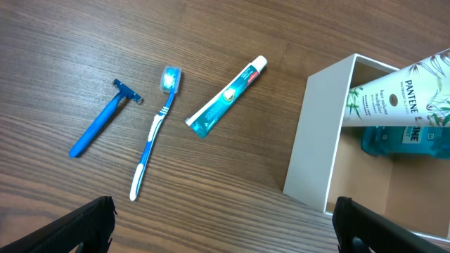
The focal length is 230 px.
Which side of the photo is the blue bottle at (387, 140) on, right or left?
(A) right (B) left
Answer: A
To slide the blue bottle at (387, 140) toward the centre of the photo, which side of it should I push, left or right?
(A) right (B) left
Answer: A
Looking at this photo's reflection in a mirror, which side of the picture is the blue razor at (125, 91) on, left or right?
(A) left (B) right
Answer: B
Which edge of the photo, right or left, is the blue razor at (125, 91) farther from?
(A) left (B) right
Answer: B
